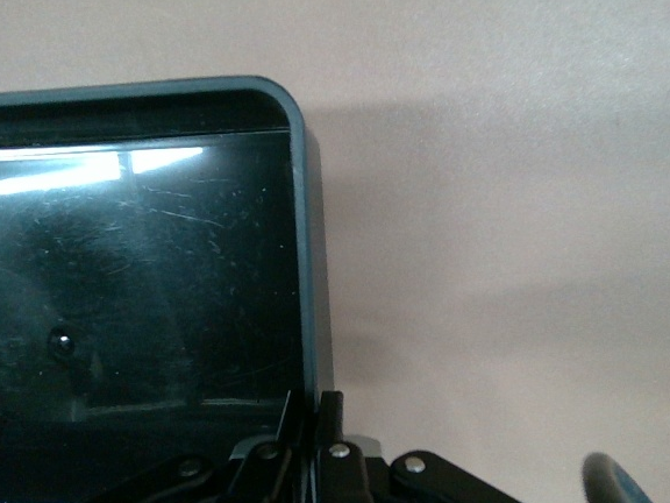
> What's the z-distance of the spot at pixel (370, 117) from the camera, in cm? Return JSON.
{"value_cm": 21.3}
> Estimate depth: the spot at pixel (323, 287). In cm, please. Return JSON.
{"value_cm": 17.3}
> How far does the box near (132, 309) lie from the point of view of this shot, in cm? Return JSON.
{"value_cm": 22.8}
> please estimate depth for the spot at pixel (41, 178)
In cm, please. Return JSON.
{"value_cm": 21.6}
